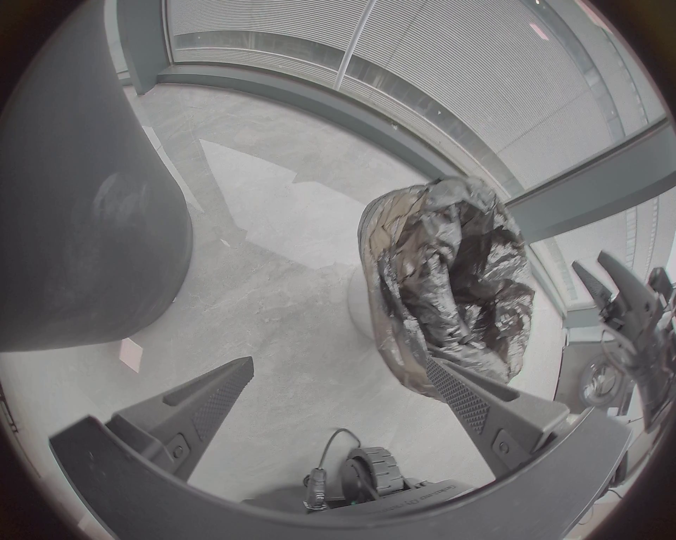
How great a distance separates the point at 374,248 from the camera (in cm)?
14.7

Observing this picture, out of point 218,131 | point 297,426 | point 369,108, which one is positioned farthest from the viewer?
point 369,108

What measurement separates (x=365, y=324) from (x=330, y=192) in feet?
0.956

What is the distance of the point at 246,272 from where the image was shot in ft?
0.999

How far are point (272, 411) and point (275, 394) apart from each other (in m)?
0.035

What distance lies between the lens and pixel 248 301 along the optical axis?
296mm

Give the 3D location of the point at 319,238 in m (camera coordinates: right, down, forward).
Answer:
(-0.037, -0.065, 0.358)

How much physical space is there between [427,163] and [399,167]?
0.313ft

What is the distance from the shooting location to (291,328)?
0.309 metres

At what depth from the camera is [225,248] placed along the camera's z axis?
300 millimetres

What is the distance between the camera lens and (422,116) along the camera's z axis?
401mm

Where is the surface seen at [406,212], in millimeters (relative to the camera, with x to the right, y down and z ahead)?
(58, -50, 146)

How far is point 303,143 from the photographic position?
39.2cm

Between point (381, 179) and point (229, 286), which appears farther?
point (381, 179)

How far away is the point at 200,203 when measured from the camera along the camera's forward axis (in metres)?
0.297

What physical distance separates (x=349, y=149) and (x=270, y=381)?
558mm

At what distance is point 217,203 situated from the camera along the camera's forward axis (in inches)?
12.14

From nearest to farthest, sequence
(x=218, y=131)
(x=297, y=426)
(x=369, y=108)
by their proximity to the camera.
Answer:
1. (x=297, y=426)
2. (x=218, y=131)
3. (x=369, y=108)

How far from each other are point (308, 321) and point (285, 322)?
4.3 cm

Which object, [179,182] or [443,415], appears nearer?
[179,182]

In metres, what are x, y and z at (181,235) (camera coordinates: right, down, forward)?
(-0.243, -0.055, 0.224)

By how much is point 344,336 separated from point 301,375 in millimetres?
108
